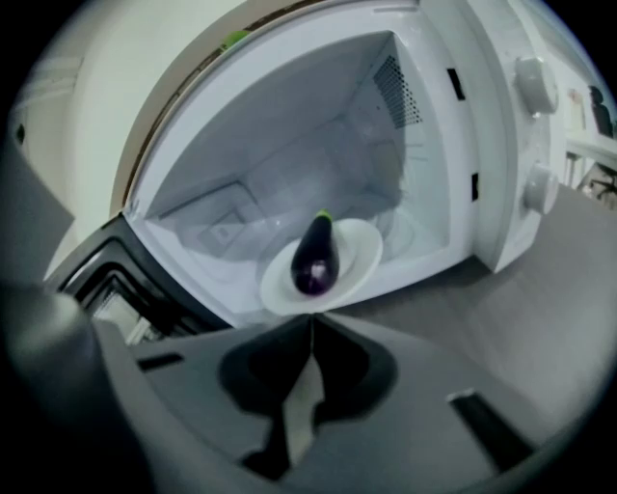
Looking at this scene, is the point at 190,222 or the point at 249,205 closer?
the point at 190,222

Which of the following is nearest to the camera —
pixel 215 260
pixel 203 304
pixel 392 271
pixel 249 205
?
pixel 392 271

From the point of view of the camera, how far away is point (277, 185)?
334 millimetres

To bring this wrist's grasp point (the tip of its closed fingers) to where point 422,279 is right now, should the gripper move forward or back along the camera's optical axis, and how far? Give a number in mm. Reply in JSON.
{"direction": "forward", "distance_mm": 23}

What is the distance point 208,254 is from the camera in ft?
0.654

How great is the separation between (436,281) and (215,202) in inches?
13.99

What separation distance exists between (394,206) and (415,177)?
0.082 meters

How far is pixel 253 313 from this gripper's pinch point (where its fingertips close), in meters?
0.126

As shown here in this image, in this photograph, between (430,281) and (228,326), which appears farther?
(228,326)

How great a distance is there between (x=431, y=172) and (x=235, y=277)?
0.278m

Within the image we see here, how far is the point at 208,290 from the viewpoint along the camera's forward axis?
168 millimetres

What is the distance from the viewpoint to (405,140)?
10.2 centimetres

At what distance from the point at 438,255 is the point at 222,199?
1.130ft

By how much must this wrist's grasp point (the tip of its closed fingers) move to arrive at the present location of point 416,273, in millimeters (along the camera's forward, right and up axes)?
(18, 111, 25)

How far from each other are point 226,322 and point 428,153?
11.73 inches

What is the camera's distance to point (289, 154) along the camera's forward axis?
0.289 meters

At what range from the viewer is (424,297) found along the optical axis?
0.413 feet

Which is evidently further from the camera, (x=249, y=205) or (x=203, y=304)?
(x=249, y=205)

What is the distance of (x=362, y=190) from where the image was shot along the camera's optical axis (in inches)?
11.98

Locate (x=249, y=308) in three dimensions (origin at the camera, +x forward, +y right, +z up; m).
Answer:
(0.193, -0.091, -0.092)

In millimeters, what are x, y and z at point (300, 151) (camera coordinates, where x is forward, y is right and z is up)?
(285, -24, 203)

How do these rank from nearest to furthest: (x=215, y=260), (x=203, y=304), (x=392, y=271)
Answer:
1. (x=392, y=271)
2. (x=203, y=304)
3. (x=215, y=260)

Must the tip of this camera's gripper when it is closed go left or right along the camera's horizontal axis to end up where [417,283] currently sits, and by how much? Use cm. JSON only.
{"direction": "right", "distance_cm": 12.9}

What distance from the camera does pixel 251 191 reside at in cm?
34.0

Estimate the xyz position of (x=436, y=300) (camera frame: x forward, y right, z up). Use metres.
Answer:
(0.116, 0.128, -0.057)

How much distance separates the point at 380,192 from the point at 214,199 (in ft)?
1.018

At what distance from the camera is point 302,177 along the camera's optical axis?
1.052 feet
